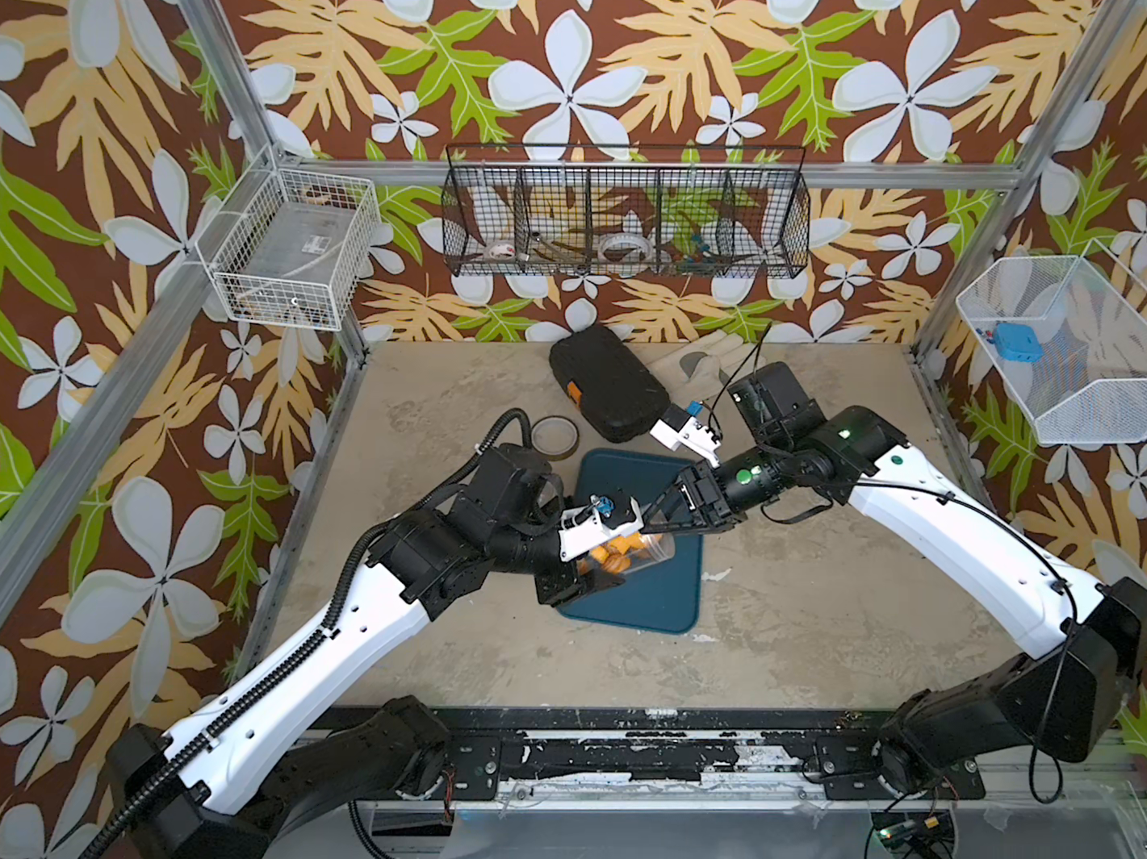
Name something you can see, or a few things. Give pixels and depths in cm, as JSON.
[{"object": "black plastic tool case", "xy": [601, 375], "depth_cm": 110.3}, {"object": "black base rail", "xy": [477, 754], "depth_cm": 76.5}, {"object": "blue object in basket", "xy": [1012, 341], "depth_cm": 87.7}]
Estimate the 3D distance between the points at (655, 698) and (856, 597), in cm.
34.6
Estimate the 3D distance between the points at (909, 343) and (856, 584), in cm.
59.7
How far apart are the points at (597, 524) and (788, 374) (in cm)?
24.4
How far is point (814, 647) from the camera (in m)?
0.858
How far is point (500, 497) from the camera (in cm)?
53.1
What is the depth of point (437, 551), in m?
0.502
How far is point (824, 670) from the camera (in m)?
0.841
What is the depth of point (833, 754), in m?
0.766
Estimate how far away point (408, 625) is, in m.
0.473
